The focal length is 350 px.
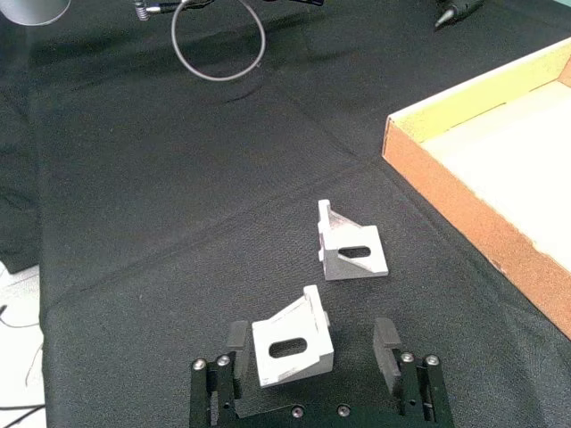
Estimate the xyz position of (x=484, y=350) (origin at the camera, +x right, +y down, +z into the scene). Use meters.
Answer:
(0.110, 0.075, 0.192)

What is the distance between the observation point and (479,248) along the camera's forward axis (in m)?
0.227

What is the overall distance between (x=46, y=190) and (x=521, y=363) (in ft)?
1.173

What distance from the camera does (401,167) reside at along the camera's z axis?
26.7 centimetres

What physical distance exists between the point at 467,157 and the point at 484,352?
0.152m

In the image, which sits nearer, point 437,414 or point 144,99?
point 437,414

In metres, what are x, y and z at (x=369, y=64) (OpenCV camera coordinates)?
(0.089, -0.158, 0.367)

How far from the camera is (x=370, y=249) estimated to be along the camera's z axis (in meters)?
0.228

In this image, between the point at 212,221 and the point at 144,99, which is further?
the point at 144,99

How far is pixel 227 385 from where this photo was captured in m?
0.126

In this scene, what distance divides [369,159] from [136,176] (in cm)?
19.4

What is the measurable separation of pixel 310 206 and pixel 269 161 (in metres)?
0.059

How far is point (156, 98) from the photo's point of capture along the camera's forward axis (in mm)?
359

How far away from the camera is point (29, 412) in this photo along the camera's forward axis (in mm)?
878

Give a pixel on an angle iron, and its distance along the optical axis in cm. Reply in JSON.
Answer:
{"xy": [290, 342], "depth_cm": 20.0}

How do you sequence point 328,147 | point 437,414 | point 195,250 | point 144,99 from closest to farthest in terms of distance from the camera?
point 437,414
point 195,250
point 328,147
point 144,99

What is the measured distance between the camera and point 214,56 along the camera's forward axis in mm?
397

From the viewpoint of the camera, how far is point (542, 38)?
37.1cm
